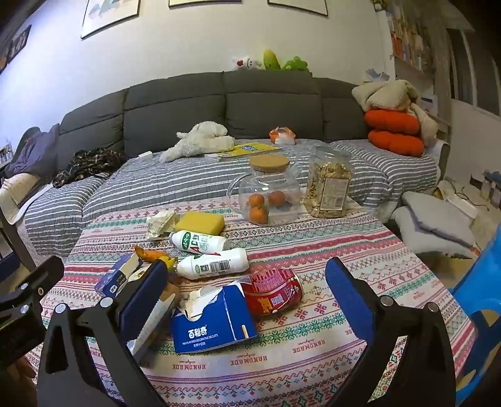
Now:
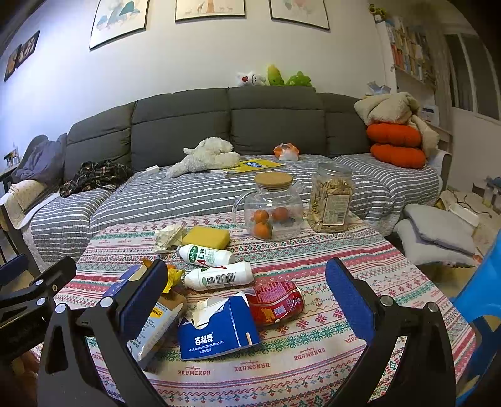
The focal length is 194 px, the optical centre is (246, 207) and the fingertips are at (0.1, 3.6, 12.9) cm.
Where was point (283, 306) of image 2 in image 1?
[280, 295]
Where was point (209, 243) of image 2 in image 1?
[202, 229]
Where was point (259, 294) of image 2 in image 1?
[255, 282]
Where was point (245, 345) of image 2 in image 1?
[241, 338]
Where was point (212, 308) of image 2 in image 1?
[205, 299]
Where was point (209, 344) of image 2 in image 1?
[203, 337]
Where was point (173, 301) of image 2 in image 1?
[166, 291]
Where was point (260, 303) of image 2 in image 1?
[257, 292]
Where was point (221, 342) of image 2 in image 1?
[216, 335]
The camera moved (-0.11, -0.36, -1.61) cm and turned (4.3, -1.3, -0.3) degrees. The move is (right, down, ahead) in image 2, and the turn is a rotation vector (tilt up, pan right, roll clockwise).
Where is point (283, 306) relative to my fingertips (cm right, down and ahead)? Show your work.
Match in image 1: (280, 295)
Lens distortion: too large to triangulate
Estimated depth ≈ 22.2 cm
Right of the camera ≈ 4.7 cm
Down from the camera ≈ 12.8 cm
From the fingertips = (right, down, depth) - fingertips = (4.7, 12.8, 22.2) - (0.1, 3.6, 12.9) = (4.6, 9.2, 9.3) cm
Between the fingers? no
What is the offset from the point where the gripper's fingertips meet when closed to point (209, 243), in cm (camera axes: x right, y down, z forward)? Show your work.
Match in image 1: (202, 229)
Lens distortion: small
Without the rotation = (202, 229) rotated by (-4.3, 1.3, 0.3) degrees = (206, 244)
Parallax in x = 206 - 209 = -3 px, too small to triangulate
Estimated depth ≈ 36.5 cm
Right of the camera ≈ -7.2 cm
Down from the camera ≈ 7.0 cm
From the fingertips = (right, down, depth) - fingertips = (-7.2, 7.0, 36.5) - (0.1, 3.6, 12.9) = (-7.3, 3.4, 23.6) cm
Between the fingers? no
